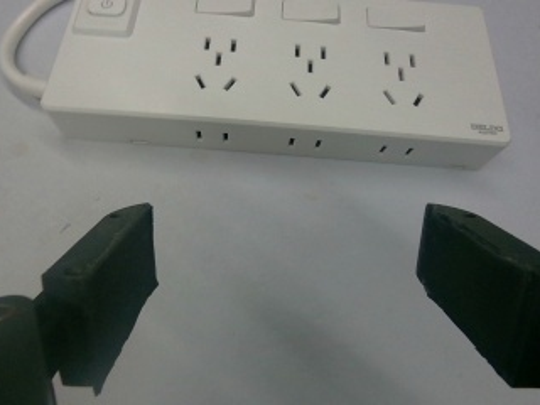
Question: So how far away from us is the power strip located at (x=279, y=71) in this picture, in m? No need to be exact.
Answer: 0.17

Question: distance the power strip located at (x=279, y=71) and point (x=22, y=291)
Report lengths in m. No need to be exact.
Answer: 0.15

Question: Report the point-to-point distance between point (x=473, y=81) and point (x=167, y=75). Report lengths in m. No need to be exact.
Answer: 0.15

Question: What's the camera depth reading for point (x=162, y=210), in m? No need to be exact.
Answer: 0.17

Question: If I'm looking through this camera, how far away is point (x=260, y=81), in m? No need to be exact.
Answer: 0.17

Question: How far away from the viewer does point (x=275, y=115) sit, in m? No need to be exact.
Answer: 0.16

